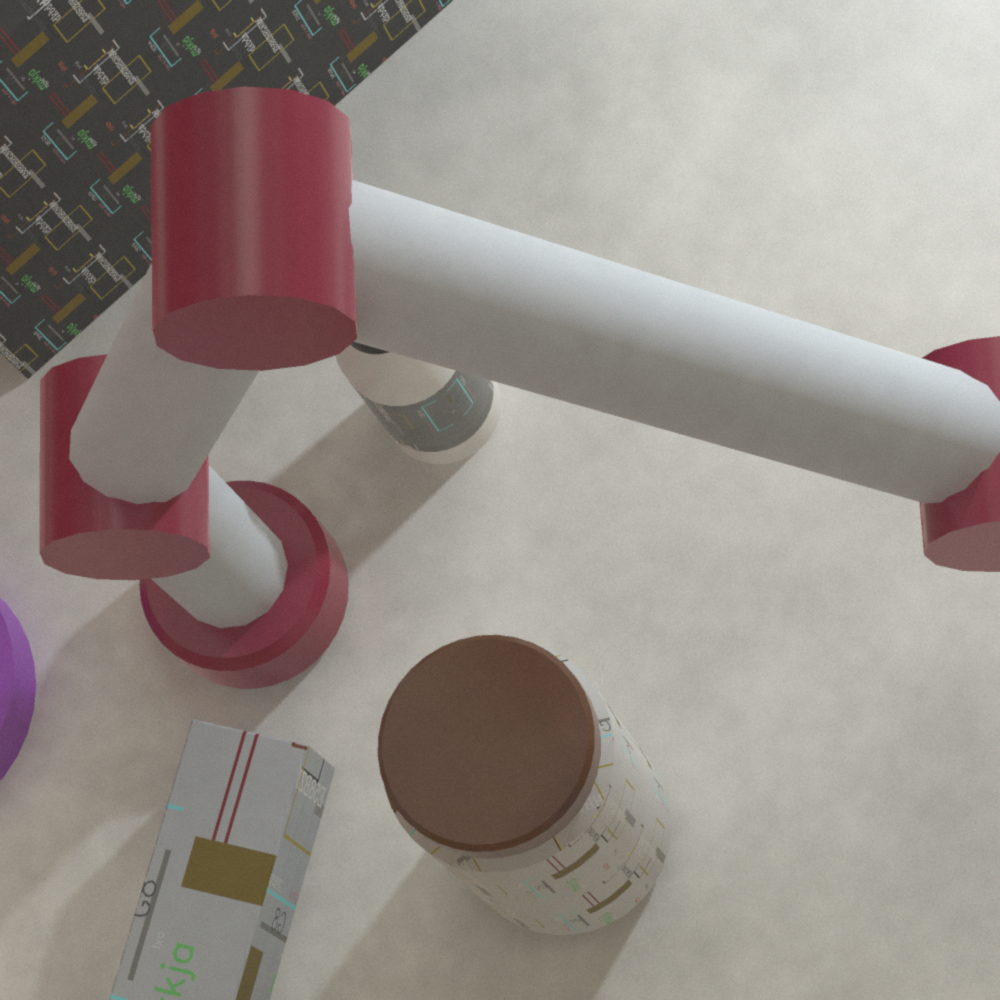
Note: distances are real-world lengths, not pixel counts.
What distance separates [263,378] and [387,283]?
36.5 cm

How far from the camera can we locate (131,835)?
46.85 inches

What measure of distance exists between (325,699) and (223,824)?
0.073 metres

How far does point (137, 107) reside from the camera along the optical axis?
1169 millimetres

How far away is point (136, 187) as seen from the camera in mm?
1209

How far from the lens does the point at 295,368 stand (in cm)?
123.4

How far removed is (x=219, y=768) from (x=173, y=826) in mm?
27

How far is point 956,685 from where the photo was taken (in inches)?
44.91

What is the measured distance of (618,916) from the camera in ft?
3.715

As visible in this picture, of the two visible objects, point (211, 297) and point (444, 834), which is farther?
point (444, 834)

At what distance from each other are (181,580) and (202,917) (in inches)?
4.86

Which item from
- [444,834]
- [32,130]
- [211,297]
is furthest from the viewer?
[32,130]

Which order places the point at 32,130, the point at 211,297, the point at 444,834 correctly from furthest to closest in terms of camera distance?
the point at 32,130 > the point at 444,834 > the point at 211,297

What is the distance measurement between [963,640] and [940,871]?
0.280ft

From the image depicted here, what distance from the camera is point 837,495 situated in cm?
117.2

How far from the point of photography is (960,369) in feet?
3.290

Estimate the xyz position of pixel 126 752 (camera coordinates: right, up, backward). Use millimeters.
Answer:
(-142, -96, -1201)

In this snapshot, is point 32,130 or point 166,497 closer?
point 166,497

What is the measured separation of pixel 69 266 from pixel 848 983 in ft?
1.320

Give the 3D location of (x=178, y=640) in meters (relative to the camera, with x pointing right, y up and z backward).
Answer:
(-0.119, -0.052, -1.172)

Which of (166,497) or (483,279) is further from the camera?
(166,497)

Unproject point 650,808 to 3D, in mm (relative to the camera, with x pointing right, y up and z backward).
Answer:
(52, -107, -1098)

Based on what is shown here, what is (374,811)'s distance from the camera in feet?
3.848
